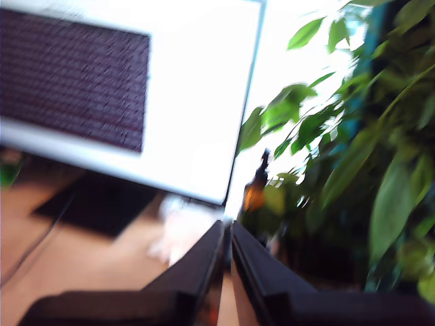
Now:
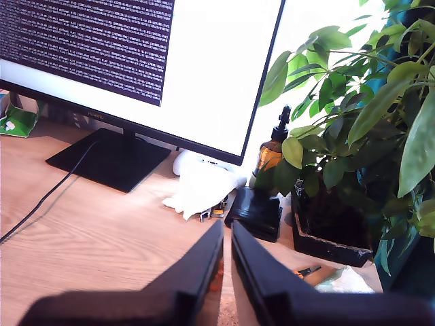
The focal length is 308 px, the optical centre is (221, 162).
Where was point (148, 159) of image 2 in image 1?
[133, 205]
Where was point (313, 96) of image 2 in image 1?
[291, 138]
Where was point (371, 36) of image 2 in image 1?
[340, 84]
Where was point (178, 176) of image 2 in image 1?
[164, 221]
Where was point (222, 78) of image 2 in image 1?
[202, 129]
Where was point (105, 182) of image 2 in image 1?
[89, 233]
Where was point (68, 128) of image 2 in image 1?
[52, 176]
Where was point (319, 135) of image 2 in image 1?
[297, 183]
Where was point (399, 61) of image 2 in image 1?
[368, 106]
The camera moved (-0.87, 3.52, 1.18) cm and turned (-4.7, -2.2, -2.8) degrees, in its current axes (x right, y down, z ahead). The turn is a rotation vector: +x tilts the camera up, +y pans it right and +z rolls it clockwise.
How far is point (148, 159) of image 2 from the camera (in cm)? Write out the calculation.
Same point in image 1: (133, 205)
Lens distortion: small
Corrected for the turn = (133, 205) rotated by (4.7, 2.2, 2.8) degrees = (145, 175)
Disparity in y = 175 - 159 = 16 px
Pixels from centre = 175 - 162 = 13 px
Depth = (focal length * move down - pixels from centre * move ahead) / disparity = (308 * 3.52 - 13 * 1.18) / 16 = (1084.16 - 15.34) / 16 = 1068.82 / 16 = 66.8 cm
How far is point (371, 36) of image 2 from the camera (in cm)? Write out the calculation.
Same point in image 1: (340, 84)
Lens distortion: small
Corrected for the turn = (340, 84) rotated by (4.7, 2.2, 2.8) degrees = (361, 61)
Disparity in y = 61 - 36 = 25 px
Pixels from centre = 61 - 162 = -101 px
Depth = (focal length * move down - pixels from centre * move ahead) / disparity = (308 * 3.52 - (-101) * 1.18) / 25 = (1084.16 - (-119.18)) / 25 = 1203.34 / 25 = 48.1 cm
